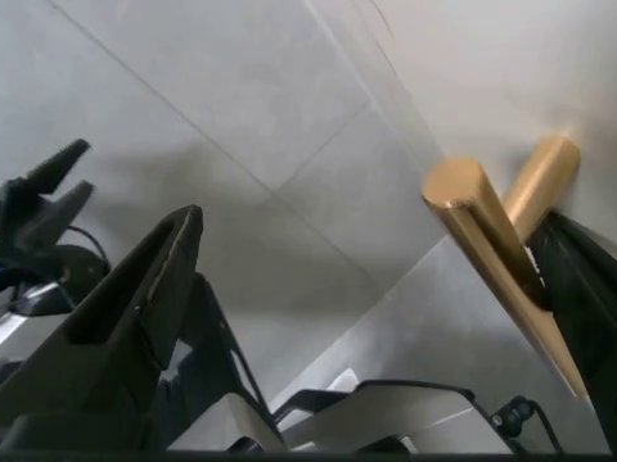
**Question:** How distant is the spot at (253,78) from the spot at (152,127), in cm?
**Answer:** ~14.8 cm

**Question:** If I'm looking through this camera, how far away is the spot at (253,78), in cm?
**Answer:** ~56.9 cm

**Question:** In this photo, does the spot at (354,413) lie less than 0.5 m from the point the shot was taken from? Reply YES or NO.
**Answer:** NO

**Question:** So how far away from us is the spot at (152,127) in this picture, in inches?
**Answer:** ~22.0 in

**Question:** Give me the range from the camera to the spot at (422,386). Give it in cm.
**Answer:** ~62.3 cm

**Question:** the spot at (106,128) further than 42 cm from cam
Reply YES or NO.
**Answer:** YES

